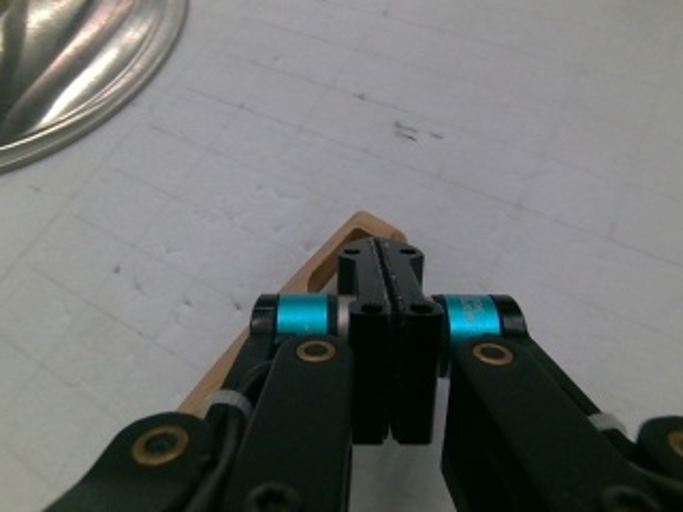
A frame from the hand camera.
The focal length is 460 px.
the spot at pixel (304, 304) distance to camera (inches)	3
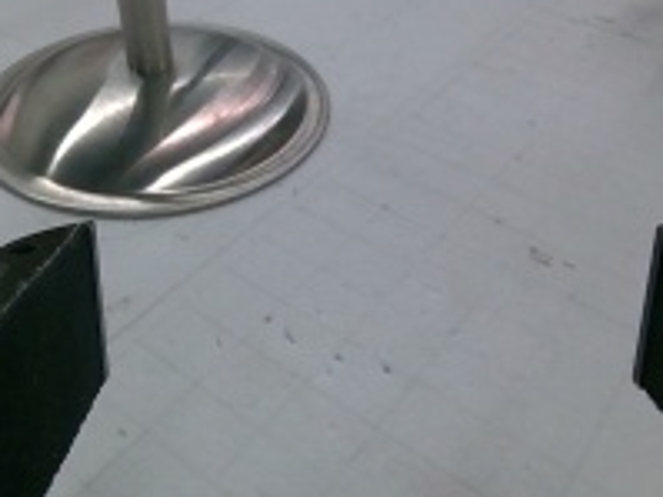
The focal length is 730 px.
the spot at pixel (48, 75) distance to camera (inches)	12
